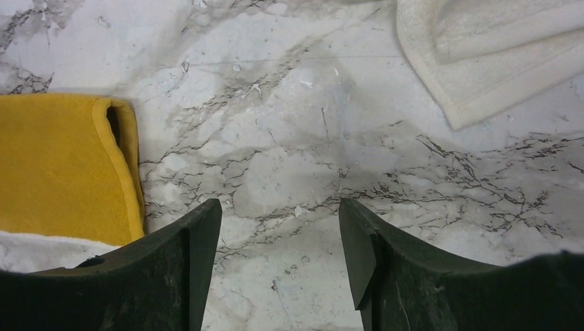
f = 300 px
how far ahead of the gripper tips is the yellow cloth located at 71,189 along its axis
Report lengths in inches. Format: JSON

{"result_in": 2.8}

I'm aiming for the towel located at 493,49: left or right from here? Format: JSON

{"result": "right"}

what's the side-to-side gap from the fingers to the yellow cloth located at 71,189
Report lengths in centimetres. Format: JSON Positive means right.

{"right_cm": -18.6}

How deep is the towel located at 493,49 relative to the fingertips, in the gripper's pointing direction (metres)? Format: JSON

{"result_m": 0.071}

